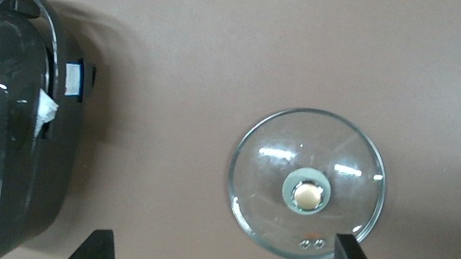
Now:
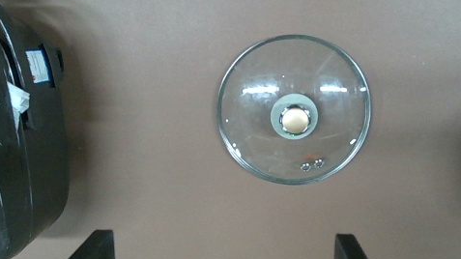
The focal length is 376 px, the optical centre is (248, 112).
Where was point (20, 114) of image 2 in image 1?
[43, 123]
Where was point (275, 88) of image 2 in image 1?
[293, 156]
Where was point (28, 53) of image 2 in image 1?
[67, 65]
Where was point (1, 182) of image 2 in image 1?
[3, 185]
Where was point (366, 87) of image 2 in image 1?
[383, 179]
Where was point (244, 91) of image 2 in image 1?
[263, 152]
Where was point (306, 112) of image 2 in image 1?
[320, 190]
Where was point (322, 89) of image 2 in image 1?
[337, 168]
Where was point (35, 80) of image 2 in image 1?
[66, 92]
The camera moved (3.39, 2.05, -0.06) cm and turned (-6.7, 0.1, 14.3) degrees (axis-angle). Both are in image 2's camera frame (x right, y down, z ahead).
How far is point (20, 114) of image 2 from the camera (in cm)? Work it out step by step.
Same point in image 1: (43, 123)
Lens distortion: small
Without the rotation = (43, 123) rotated by (6.7, -0.1, -14.3) degrees = (47, 130)
Disparity in x = 47 - 20 = 27 px
Pixels from centre = 47 - 248 = -201 px
Depth = (focal length * move right - pixels from centre * move ahead) / disparity = (376 * 3.39 - (-201) * (-0.06)) / 27 = (1274.64 - 12.06) / 27 = 1262.58 / 27 = 46.8 cm
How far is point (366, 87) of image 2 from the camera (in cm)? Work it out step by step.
Same point in image 1: (383, 179)
Lens distortion: small
Without the rotation = (383, 179) rotated by (6.7, -0.1, -14.3) degrees = (388, 100)
Disparity in x = 388 - 366 = 22 px
Pixels from centre = 388 - 248 = 140 px
Depth = (focal length * move right - pixels from centre * move ahead) / disparity = (376 * 3.39 - 140 * (-0.06)) / 22 = (1274.64 - (-8.4)) / 22 = 1283.04 / 22 = 58.3 cm
